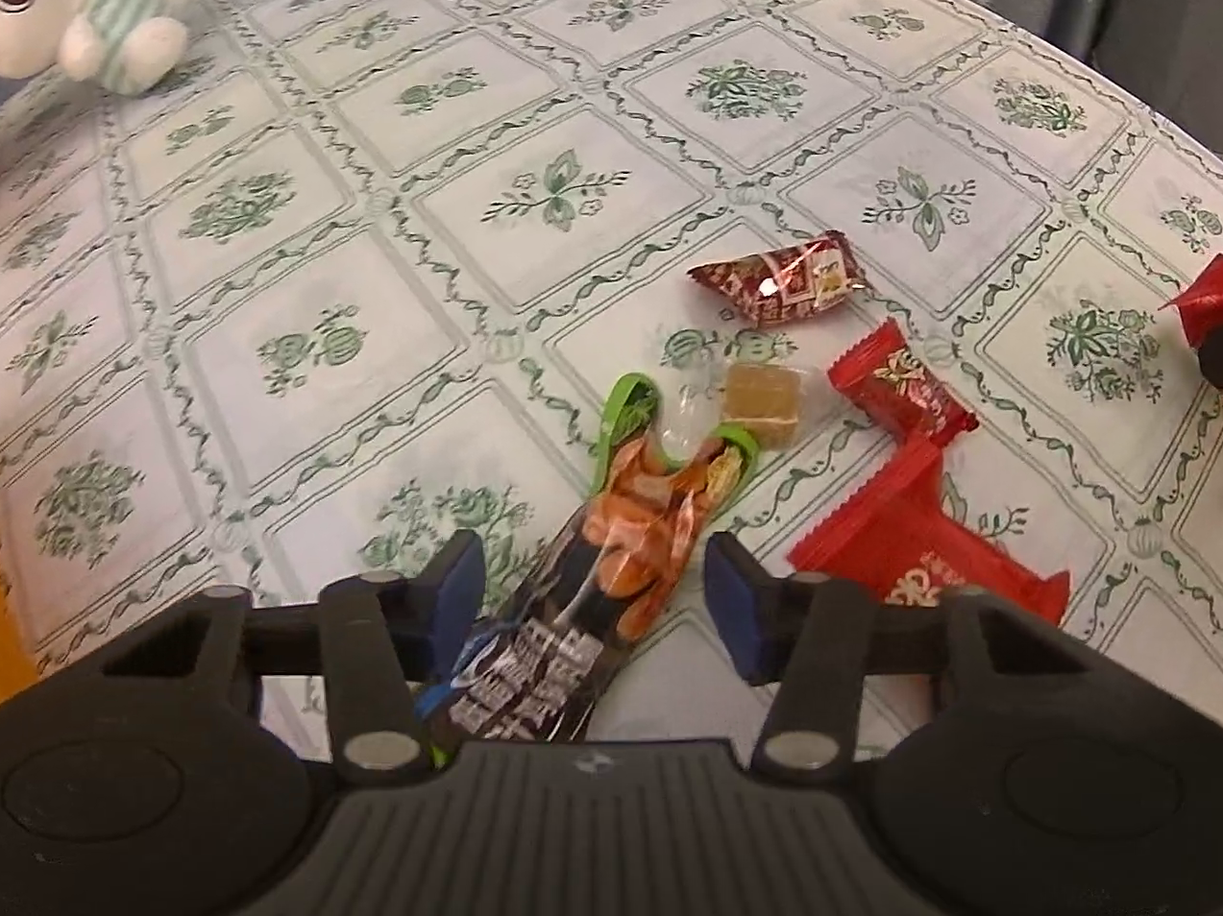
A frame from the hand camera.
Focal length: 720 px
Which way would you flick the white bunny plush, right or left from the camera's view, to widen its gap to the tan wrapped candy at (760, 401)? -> Left.
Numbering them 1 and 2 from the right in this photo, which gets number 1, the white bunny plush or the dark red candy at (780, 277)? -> The dark red candy.
